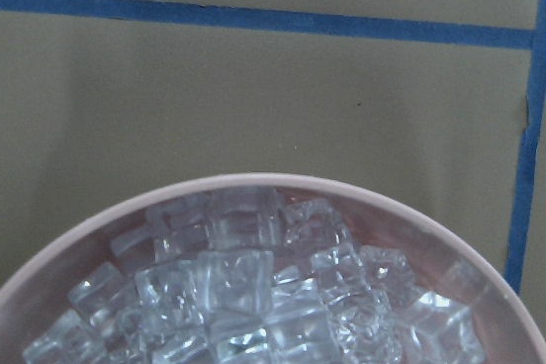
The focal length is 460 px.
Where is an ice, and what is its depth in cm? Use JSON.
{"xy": [437, 333], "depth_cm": 17.7}
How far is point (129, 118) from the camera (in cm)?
22.9
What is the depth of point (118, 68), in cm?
22.6
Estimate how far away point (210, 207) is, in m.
0.169
